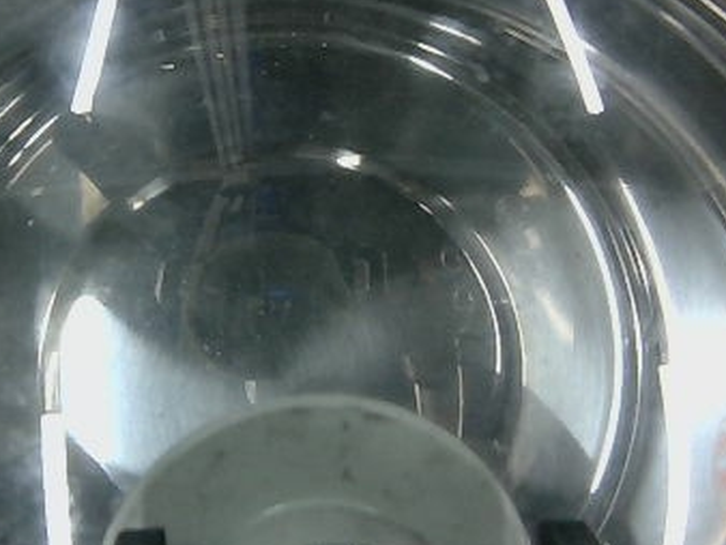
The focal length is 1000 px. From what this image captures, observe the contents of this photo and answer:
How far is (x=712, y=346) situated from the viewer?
21.3 centimetres

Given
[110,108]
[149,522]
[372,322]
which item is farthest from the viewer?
[372,322]

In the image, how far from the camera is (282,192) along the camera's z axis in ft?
0.696

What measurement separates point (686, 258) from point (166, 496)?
116mm

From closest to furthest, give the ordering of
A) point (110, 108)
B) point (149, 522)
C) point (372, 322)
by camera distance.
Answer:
1. point (149, 522)
2. point (110, 108)
3. point (372, 322)

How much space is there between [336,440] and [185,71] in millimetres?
84

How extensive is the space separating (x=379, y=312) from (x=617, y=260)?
0.169ft

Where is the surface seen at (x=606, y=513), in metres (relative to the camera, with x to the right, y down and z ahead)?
(0.053, 0.053, 0.228)

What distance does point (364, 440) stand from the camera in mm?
154

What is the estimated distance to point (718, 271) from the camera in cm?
20.7

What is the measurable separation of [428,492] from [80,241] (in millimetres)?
95

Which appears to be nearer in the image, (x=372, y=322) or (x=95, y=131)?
(x=95, y=131)

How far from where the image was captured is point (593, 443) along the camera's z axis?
0.228m

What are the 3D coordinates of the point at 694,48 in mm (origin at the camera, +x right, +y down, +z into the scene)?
(61, -42, 189)

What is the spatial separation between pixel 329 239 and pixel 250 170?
0.90 inches

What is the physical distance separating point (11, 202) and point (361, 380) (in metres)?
0.084

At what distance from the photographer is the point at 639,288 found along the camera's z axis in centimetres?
21.6

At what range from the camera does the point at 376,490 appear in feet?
0.495

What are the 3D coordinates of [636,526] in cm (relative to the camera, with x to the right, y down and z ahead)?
(5.9, 5.5, 22.6)

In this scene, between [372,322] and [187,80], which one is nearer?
[187,80]

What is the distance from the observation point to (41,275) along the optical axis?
20.5 centimetres

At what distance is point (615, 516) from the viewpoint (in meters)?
0.227
